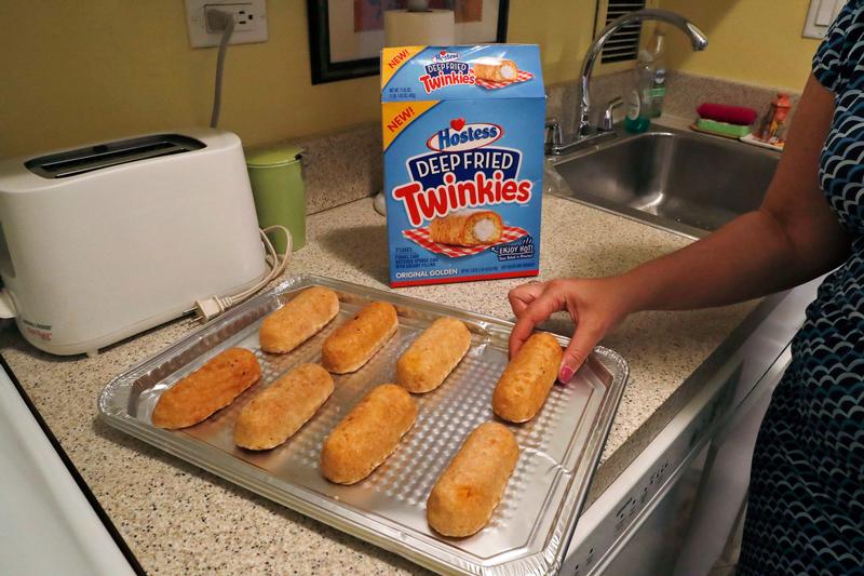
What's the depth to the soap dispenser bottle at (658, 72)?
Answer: 141.2 centimeters.
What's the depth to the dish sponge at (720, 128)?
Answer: 134.2 centimeters.
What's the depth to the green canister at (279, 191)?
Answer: 84.8 centimeters.
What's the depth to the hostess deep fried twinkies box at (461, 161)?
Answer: 78.5 centimeters.
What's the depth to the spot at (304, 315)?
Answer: 74.0 centimeters.
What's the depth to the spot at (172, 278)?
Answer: 73.0 centimeters.
